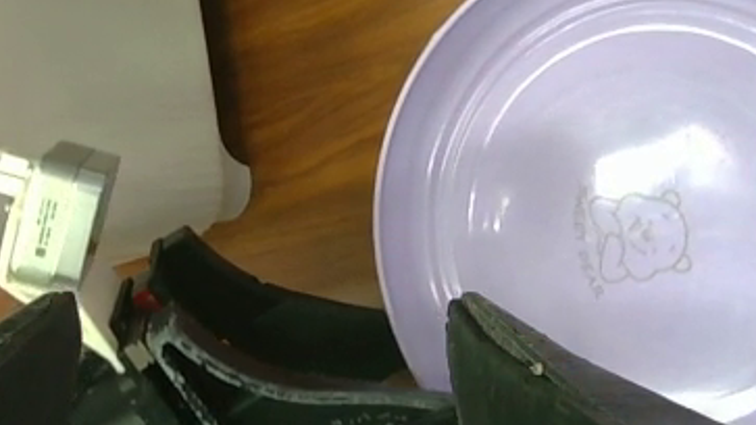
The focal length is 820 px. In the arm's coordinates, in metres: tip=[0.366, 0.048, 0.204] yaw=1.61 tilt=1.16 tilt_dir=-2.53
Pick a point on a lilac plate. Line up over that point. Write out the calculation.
Lilac plate: at (650, 144)
Where the gripper would land: (707, 261)
Offset right in the image ≈ -0.018 m
Offset up in the image ≈ 0.039 m
Image right, in the arm's axes = (cos(yaw), sin(yaw)) = (cos(1.61), sin(1.61)) = (-0.039, 0.999)
Image up, in the arm's axes = (-sin(yaw), cos(yaw)) = (-0.999, -0.039)
Move = offset right × image right + offset up × image up = -0.018 × (-0.039, 0.999) + 0.039 × (-0.999, -0.039) = (-0.038, -0.020) m
New position = tip + move = (0.366, 0.048) + (-0.038, -0.020) = (0.328, 0.028) m
Length of the move = √((-0.038)² + (-0.020)²) = 0.043 m
Already lined up (within 0.02 m)? 0.043 ≥ 0.02, so no
